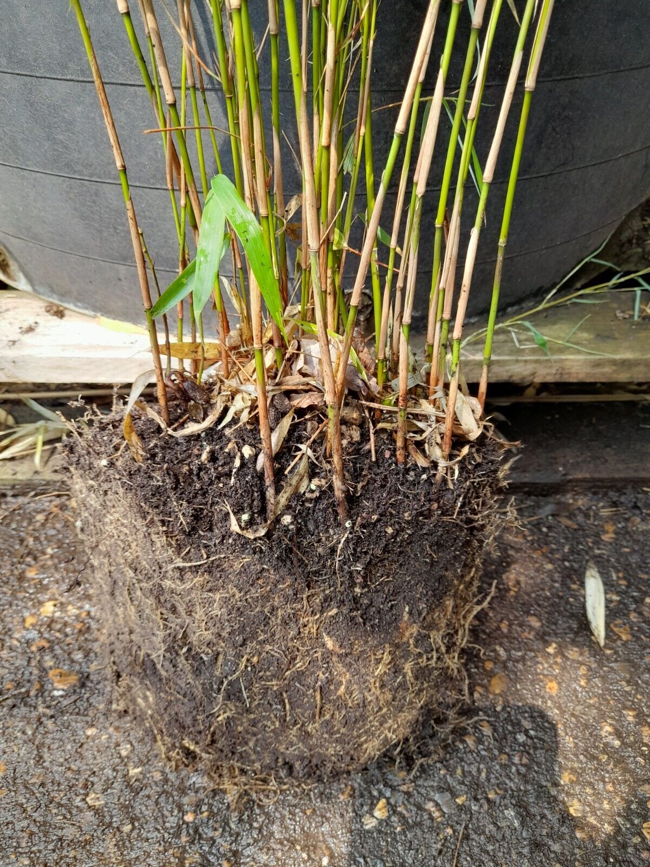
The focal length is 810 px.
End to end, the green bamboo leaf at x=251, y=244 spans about 110 millimetres.
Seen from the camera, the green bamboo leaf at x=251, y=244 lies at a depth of 501 millimetres.
